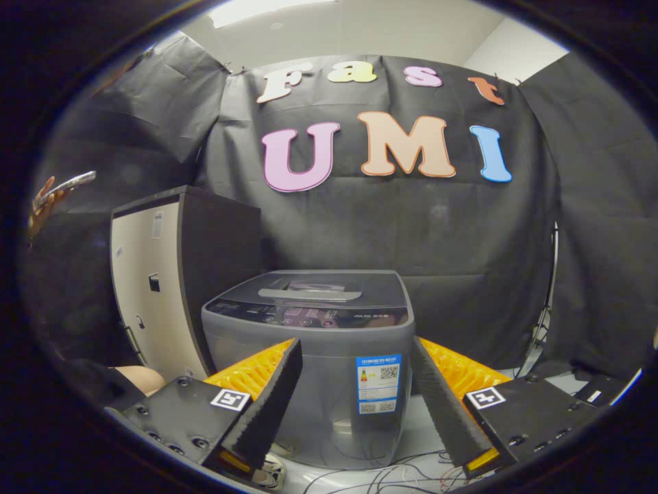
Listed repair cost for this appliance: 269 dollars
Taking depth into account, what's the distance between pixel (461,383) and the tall cabinet at (175,274)?
Approx. 46.8 cm.
what depth is the tall cabinet at (175,274) at
Approx. 35.5 cm.
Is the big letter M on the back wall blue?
No, it's tan or light orange.
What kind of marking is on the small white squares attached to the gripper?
Each white square carries a black-and-white, blocky marker pattern.
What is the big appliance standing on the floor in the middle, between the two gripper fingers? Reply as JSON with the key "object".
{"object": "washing machine"}
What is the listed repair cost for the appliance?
269 dollars
